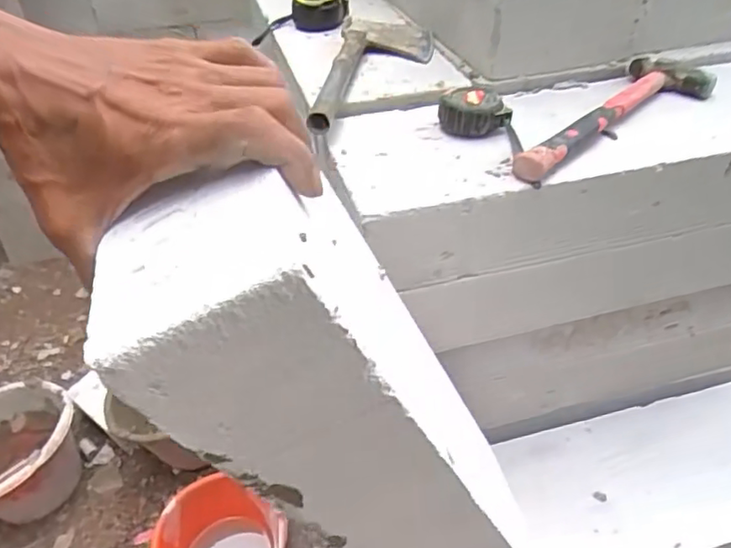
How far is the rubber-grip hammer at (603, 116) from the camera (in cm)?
61.0
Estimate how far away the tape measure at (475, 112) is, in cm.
62.9
